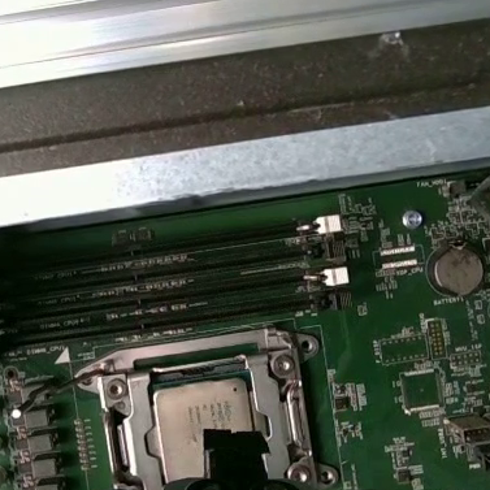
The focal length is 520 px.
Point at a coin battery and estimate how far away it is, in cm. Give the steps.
Pixel: (455, 269)
Opposite edges: (426, 269), (484, 269)
Apparent span = 484 − 426 = 58 px
Actual span ≈ 2.3 cm
Depth = focal length × actual span ÷ apparent span = 520 × 2.3 ÷ 58 = 20.6 cm
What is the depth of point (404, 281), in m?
0.217
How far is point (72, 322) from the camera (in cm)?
21.7
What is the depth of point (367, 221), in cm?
21.8
